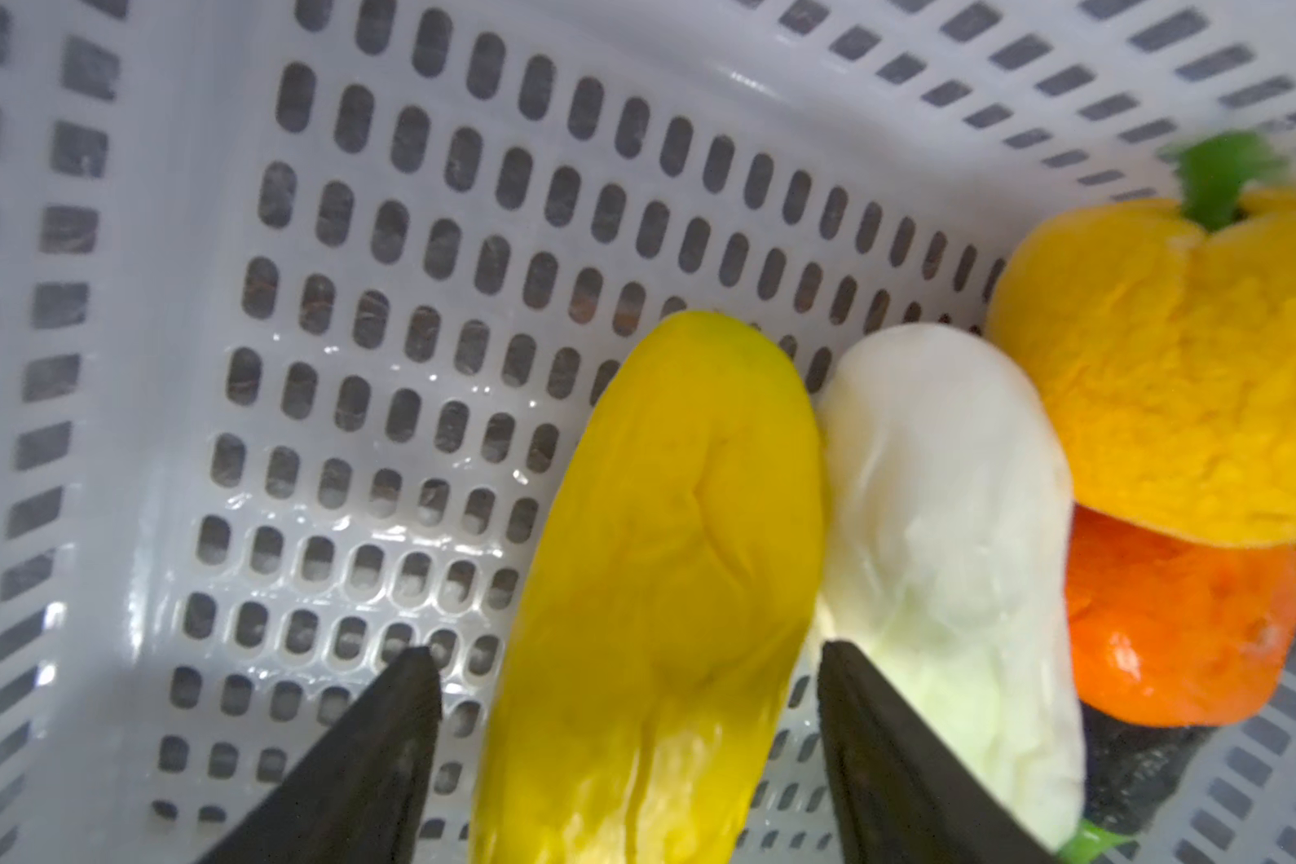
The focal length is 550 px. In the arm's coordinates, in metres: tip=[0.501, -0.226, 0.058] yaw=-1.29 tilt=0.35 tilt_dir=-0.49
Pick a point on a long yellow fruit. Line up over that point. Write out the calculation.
Long yellow fruit: pixel (676, 570)
Going straight down, the gripper lands at: (613, 685)
Error right in the picture: about 0.008 m
Error up in the picture: about 0.024 m
Picture right, in the arm's axes = (cos(yaw), sin(yaw)) = (cos(-1.29), sin(-1.29)) = (0.277, -0.961)
Picture up, in the arm's axes = (-sin(yaw), cos(yaw)) = (0.961, 0.277)
Move = error right * picture right + error up * picture up = 0.008 * (0.277, -0.961) + 0.024 * (0.961, 0.277) = (0.025, -0.001) m
Target = tip + move = (0.501, -0.226) + (0.025, -0.001) = (0.526, -0.227) m
Length of the move = sqrt(0.025^2 + (-0.001)^2) = 0.025 m
Already lined up (within 0.02 m)? 0.025 >= 0.02, so no
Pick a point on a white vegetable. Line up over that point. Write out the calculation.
White vegetable: pixel (947, 468)
Going straight down, the gripper lands at: (613, 685)
Error right in the picture: about 0.050 m
Error up in the picture: about 0.038 m
Picture right, in the arm's axes = (cos(yaw), sin(yaw)) = (cos(-1.29), sin(-1.29)) = (0.277, -0.961)
Picture up, in the arm's axes = (-sin(yaw), cos(yaw)) = (0.961, 0.277)
Move = error right * picture right + error up * picture up = 0.050 * (0.277, -0.961) + 0.038 * (0.961, 0.277) = (0.050, -0.038) m
Target = tip + move = (0.501, -0.226) + (0.050, -0.038) = (0.551, -0.264) m
Length of the move = sqrt(0.050^2 + (-0.038)^2) = 0.063 m
Already lined up (within 0.02 m)? 0.063 >= 0.02, so no
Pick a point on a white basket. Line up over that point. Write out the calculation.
White basket: pixel (849, 74)
Going straight down, the gripper lands at: (613, 685)
Error right in the picture: about 0.053 m
Error up in the picture: about 0.098 m
Picture right, in the arm's axes = (cos(yaw), sin(yaw)) = (cos(-1.29), sin(-1.29)) = (0.277, -0.961)
Picture up, in the arm's axes = (-sin(yaw), cos(yaw)) = (0.961, 0.277)
Move = error right * picture right + error up * picture up = 0.053 * (0.277, -0.961) + 0.098 * (0.961, 0.277) = (0.109, -0.024) m
Target = tip + move = (0.501, -0.226) + (0.109, -0.024) = (0.610, -0.250) m
Length of the move = sqrt(0.109^2 + (-0.024)^2) = 0.112 m
Already lined up (within 0.02 m)? 0.112 >= 0.02, so no
